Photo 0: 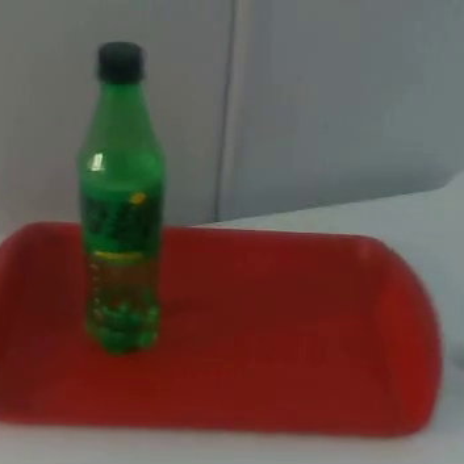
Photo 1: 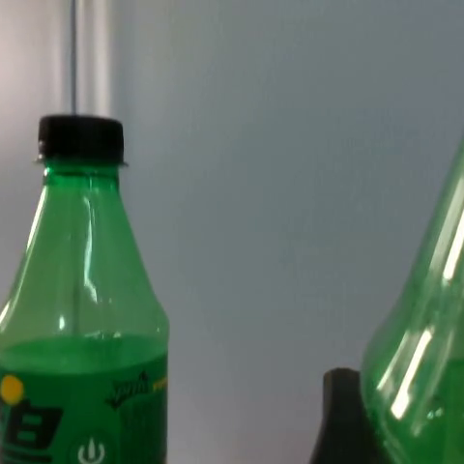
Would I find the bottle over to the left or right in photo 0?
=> left
